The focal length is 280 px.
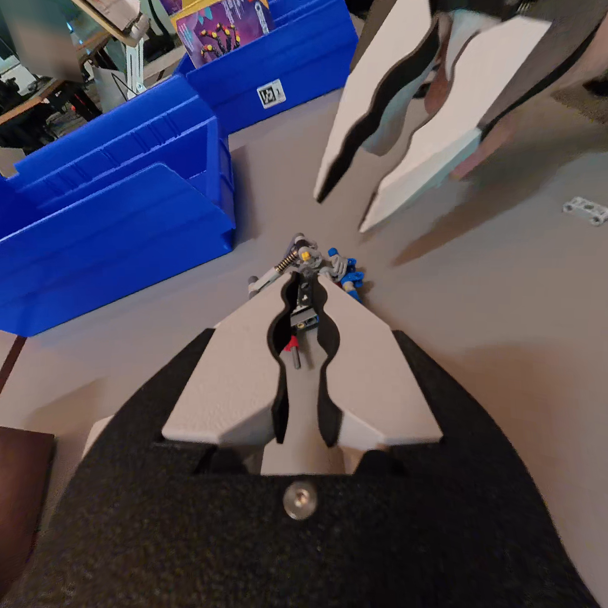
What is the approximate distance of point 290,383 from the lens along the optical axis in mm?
187

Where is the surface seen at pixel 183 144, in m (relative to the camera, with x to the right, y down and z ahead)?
(-0.157, -0.206, 0.369)

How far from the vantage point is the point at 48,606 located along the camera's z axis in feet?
0.127

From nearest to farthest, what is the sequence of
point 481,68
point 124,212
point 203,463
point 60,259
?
point 203,463 → point 481,68 → point 124,212 → point 60,259

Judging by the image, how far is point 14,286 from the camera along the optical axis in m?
0.257

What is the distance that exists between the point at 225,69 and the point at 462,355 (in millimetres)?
516

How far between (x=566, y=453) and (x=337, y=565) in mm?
142

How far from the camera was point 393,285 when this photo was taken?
20.2 centimetres

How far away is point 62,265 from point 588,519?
37.6cm

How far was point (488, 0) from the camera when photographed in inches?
4.99

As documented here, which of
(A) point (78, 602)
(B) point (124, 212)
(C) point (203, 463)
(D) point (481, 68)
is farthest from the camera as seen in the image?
(B) point (124, 212)

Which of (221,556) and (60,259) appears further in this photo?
(60,259)

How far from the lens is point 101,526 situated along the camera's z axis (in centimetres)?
4.9

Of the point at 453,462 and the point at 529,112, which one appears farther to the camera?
the point at 529,112

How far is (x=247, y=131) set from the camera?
1.645 ft

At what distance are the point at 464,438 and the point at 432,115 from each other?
0.443ft

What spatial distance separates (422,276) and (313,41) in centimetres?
42.8

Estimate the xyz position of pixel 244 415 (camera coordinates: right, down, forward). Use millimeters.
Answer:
(-14, 27, 68)

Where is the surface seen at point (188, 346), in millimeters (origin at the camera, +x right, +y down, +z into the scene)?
(-37, 14, 89)

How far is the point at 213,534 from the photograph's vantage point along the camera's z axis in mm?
45

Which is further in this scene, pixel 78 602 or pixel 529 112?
pixel 529 112

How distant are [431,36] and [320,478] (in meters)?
0.185

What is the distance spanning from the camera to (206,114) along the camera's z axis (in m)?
0.352
